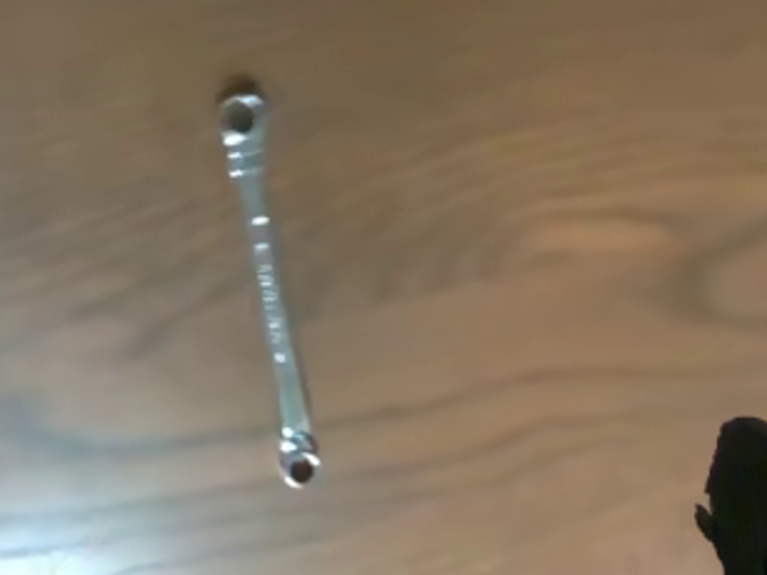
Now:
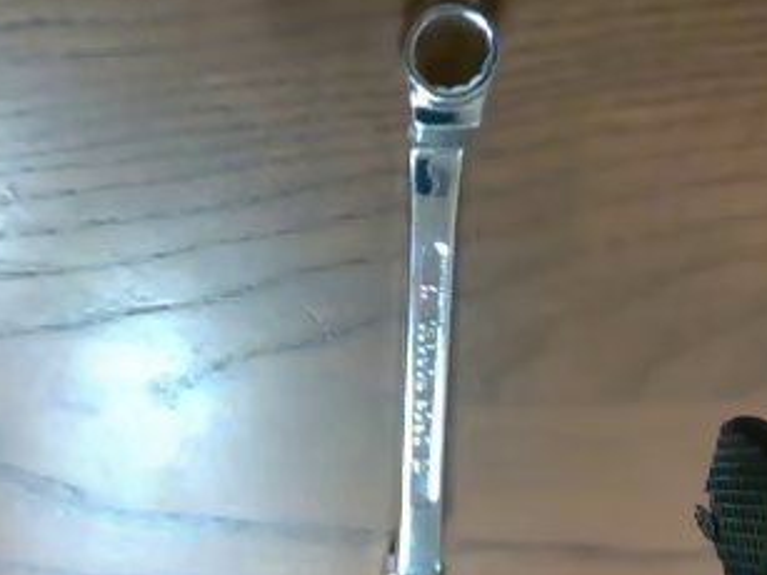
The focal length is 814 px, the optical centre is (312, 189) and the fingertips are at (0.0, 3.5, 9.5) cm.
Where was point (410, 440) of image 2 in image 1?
[273, 350]
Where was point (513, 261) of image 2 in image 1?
[302, 228]
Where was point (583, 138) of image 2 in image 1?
[318, 155]
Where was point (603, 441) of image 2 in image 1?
[382, 330]
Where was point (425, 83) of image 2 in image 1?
[232, 132]
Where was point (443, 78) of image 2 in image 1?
[240, 131]
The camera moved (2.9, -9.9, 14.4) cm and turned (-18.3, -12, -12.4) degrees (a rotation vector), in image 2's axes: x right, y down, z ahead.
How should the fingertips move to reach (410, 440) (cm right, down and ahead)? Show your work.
In image 1: (273, 350)
Lens distortion: small
Corrected for the turn = (273, 350) rotated by (18.3, 12, 12.4) degrees = (439, 95)
Disparity in y = 95 - 440 = -345 px
Pixels from centre = 95 - 189 = -94 px
Depth = (focal length * move down - pixels from centre * move ahead) / disparity = (814 * (-9.9) - (-94) * 14.4) / (-345) = (-8058.6 - (-1353.6)) / (-345) = -6705 / (-345) = 19.4 cm
Right of the camera = (x - centre x) * depth / focal length = (410 - 312) * 19.4 / 814 = 2.3 cm
Down from the camera = (y - centre y) * depth / focal length = (440 - 189) * 19.4 / 814 = 6.0 cm
Offset = (right, down, depth) - fingertips = (2.3, 6.0, 19.4) - (0.0, 3.5, 9.5) = (2.3, 2.5, 9.9) cm
Would the fingertips close on that exact spot? no
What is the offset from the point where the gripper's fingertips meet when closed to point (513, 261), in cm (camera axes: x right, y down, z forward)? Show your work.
In image 1: (302, 228)
Lens distortion: small
Corrected for the turn = (302, 228) rotated by (18.3, 12, 12.4) degrees = (498, -22)
Disparity in y = -22 - 261 = -283 px
Pixels from centre = -22 - 189 = -211 px
Depth = (focal length * move down - pixels from centre * move ahead) / disparity = (814 * (-9.9) - (-211) * 14.4) / (-283) = (-8058.6 - (-3038.4)) / (-283) = -5020.2 / (-283) = 17.7 cm
Right of the camera = (x - centre x) * depth / focal length = (513 - 312) * 17.7 / 814 = 4.4 cm
Down from the camera = (y - centre y) * depth / focal length = (261 - 189) * 17.7 / 814 = 1.6 cm
Offset = (right, down, depth) - fingertips = (4.4, 1.6, 17.7) - (0.0, 3.5, 9.5) = (4.4, -1.9, 8.2) cm
Would the fingertips close on that exact spot? no
